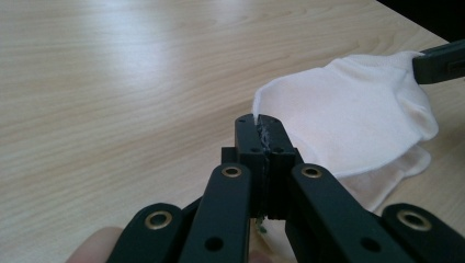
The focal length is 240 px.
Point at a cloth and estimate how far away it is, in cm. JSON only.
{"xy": [351, 107], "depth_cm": 14.8}
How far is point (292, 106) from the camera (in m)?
0.14
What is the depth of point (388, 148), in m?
0.13
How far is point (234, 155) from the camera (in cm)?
9.4
